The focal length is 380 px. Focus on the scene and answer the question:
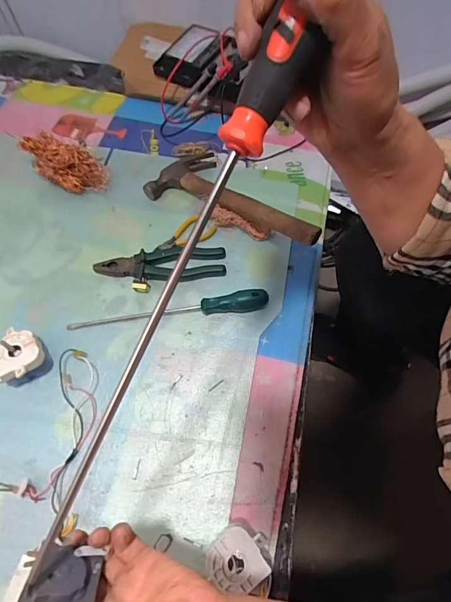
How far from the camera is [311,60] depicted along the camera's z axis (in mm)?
193

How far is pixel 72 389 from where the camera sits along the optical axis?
502 mm

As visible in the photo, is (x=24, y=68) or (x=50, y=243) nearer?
(x=50, y=243)

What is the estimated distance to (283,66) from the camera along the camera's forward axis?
0.186 metres

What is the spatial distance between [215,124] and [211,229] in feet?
0.765

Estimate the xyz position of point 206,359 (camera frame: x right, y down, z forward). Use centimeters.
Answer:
(-2.6, 8.0, 52.0)

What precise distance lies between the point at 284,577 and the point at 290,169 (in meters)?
0.595

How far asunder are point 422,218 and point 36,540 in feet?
1.716

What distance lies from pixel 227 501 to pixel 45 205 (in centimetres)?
52.2

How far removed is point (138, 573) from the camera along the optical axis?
0.283m

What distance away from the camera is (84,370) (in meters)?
0.513

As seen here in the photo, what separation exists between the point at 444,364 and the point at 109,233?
482 mm

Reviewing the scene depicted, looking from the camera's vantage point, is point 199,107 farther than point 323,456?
No

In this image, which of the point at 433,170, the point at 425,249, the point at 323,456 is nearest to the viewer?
the point at 433,170

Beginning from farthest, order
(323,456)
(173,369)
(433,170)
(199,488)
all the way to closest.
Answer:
1. (323,456)
2. (173,369)
3. (199,488)
4. (433,170)

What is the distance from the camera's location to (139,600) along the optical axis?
272 millimetres

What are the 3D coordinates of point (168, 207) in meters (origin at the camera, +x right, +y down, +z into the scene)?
(-0.092, -0.153, 0.619)

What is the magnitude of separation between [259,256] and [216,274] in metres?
0.077

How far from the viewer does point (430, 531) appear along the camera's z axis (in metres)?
0.679

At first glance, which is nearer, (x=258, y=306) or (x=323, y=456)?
(x=258, y=306)

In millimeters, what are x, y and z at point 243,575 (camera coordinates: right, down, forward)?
(19, 288, 399)

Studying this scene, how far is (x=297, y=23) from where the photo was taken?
17.9cm

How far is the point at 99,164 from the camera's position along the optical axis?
61.7 cm
